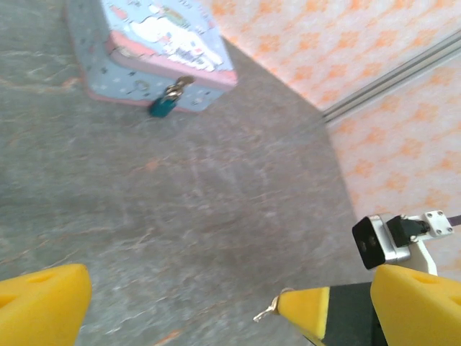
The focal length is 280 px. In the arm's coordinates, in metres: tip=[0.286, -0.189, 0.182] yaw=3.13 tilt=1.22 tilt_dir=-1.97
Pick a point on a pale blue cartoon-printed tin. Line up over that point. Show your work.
Pale blue cartoon-printed tin: at (135, 46)
Going straight down, the gripper lands at: (56, 324)
Offset right in the image ~ -0.026 m, ignoring height (the point only appears right of the landing spot because of the viewpoint)
Offset up in the image ~ 0.216 m
Image right, in the arm's axes = (cos(yaw), sin(yaw)) = (cos(3.13), sin(3.13)) = (-1.000, 0.012)
Image up, in the arm's axes = (-sin(yaw), cos(yaw)) = (-0.012, -1.000)
Move = offset right * image right + offset up * image up = -0.026 * (-1.000, 0.012) + 0.216 * (-0.012, -1.000) = (0.023, -0.216) m
New position = tip + move = (0.286, -0.189) + (0.023, -0.216) = (0.309, -0.405) m
Distance to move = sqrt(0.023**2 + (-0.216)**2) = 0.217 m
Already lined up (within 0.02 m)? 0.217 >= 0.02, so no
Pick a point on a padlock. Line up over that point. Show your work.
Padlock: at (166, 104)
Going straight down, the gripper lands at: (56, 324)
Offset right in the image ~ 0.039 m
Offset up in the image ~ 0.228 m
Image right, in the arm's axes = (cos(yaw), sin(yaw)) = (cos(3.13), sin(3.13)) = (-1.000, 0.012)
Image up, in the arm's axes = (-sin(yaw), cos(yaw)) = (-0.012, -1.000)
Move = offset right * image right + offset up * image up = 0.039 * (-1.000, 0.012) + 0.228 * (-0.012, -1.000) = (-0.042, -0.228) m
New position = tip + move = (0.286, -0.189) + (-0.042, -0.228) = (0.244, -0.417) m
Distance to move = sqrt((-0.042)**2 + (-0.228)**2) = 0.232 m
Already lined up (within 0.02 m)? 0.232 >= 0.02, so no
